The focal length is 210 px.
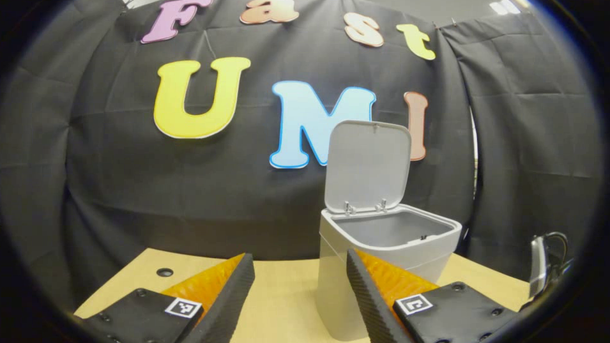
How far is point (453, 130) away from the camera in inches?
33.09

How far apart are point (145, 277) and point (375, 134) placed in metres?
0.825

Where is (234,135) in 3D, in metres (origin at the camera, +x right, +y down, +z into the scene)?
(-0.228, -0.131, 0.625)

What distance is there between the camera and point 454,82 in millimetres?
842

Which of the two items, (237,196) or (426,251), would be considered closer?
(426,251)

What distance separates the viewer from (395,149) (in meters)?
0.458

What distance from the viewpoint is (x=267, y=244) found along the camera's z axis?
27.18 inches

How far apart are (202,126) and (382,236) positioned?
0.648 metres

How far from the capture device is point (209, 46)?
22.18 inches

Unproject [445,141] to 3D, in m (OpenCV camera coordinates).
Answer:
(0.692, -0.161, 0.822)

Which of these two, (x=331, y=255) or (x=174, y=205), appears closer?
(x=331, y=255)

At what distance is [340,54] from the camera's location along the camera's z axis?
2.199 ft

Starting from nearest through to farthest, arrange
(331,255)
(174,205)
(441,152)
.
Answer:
(331,255), (174,205), (441,152)

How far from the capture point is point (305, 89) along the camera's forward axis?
0.636m

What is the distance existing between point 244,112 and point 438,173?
34.76 inches

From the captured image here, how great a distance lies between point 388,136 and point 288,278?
0.564 metres

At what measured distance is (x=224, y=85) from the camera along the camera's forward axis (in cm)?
59.6

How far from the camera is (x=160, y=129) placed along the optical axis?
1.830ft

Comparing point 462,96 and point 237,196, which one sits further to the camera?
point 462,96

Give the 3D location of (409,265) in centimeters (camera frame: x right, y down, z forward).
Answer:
(15.2, 15.5, 24.0)

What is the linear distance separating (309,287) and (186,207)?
0.501 metres

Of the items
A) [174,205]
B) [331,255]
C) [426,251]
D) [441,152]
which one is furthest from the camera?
[441,152]

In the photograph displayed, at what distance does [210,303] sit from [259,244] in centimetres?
66.4
